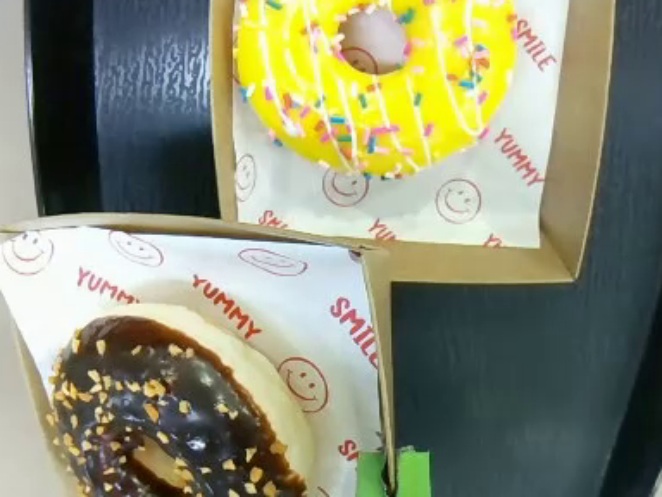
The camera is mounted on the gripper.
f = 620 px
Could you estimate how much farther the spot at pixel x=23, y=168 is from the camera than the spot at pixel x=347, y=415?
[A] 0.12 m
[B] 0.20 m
[A] 0.12 m
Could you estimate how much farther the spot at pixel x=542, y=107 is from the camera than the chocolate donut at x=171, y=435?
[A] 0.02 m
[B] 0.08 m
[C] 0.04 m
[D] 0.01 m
[B] 0.08 m
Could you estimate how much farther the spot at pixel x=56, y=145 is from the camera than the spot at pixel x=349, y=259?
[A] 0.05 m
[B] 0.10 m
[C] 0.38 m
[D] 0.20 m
[B] 0.10 m
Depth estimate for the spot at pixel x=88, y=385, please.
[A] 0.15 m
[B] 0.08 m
[A] 0.15 m
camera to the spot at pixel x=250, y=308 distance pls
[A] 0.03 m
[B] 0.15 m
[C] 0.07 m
[B] 0.15 m
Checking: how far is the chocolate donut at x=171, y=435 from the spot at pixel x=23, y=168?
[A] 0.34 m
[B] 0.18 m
[B] 0.18 m
